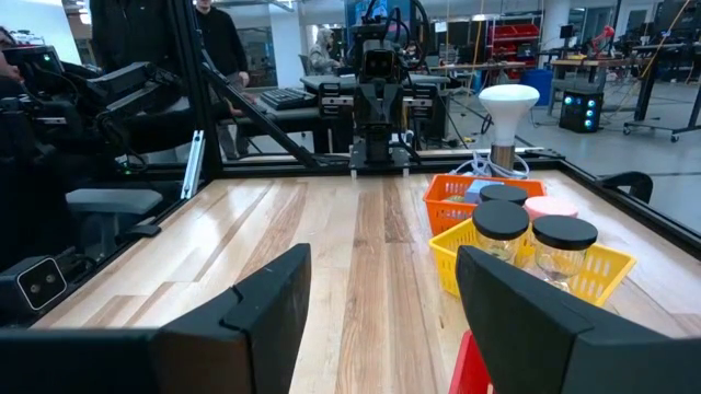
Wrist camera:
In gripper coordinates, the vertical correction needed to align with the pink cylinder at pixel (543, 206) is 64 mm down.
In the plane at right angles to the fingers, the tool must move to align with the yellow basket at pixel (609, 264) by 229 mm to the right and 116 mm down.
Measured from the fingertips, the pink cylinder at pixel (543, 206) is 273 mm away.
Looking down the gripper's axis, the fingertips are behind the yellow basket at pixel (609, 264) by 191 mm.
